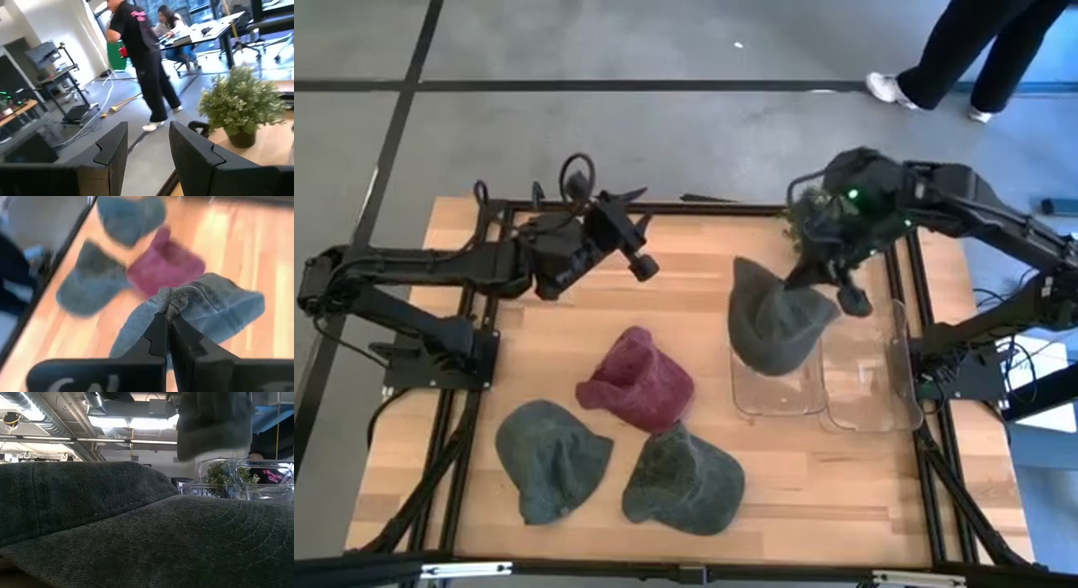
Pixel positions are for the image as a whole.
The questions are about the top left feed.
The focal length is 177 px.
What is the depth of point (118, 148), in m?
0.07
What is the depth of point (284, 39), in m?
2.74
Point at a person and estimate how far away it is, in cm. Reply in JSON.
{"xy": [143, 60], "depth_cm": 186.8}
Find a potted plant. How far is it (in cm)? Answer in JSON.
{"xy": [241, 106], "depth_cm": 38.0}
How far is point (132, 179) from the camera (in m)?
1.80
